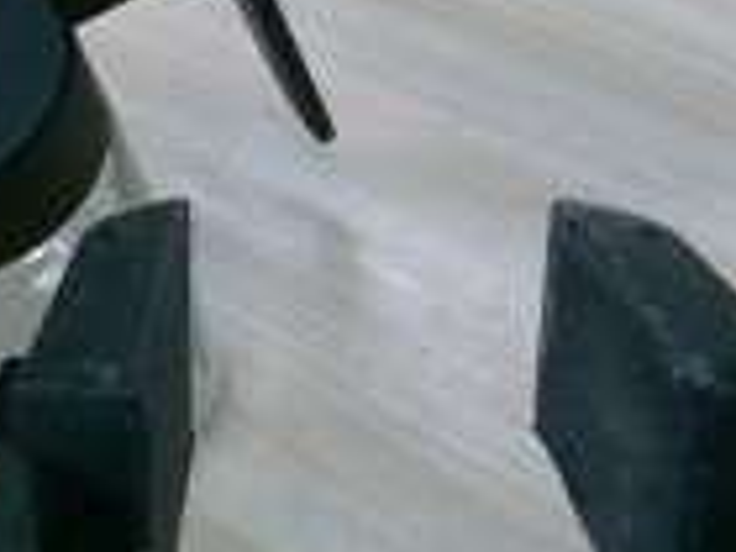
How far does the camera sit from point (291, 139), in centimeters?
21 centimeters
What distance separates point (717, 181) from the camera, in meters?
0.20 meters
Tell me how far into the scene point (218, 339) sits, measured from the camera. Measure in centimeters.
19 centimeters
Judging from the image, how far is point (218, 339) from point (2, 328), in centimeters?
8 centimeters
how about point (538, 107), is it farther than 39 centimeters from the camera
no
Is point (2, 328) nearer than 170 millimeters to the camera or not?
yes
